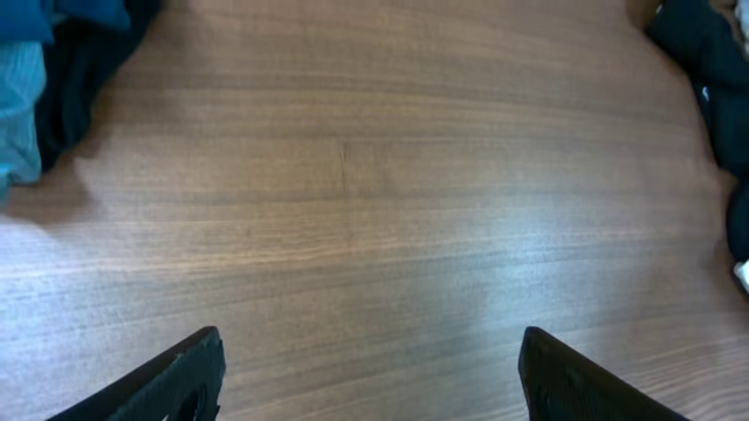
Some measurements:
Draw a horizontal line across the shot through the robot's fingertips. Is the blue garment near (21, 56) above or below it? Above
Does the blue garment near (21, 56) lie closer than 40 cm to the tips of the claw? Yes
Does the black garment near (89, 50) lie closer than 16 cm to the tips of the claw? No
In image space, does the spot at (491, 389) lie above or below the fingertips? Below
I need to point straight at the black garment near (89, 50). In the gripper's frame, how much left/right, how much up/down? Left 17.6 cm, up 5.9 cm
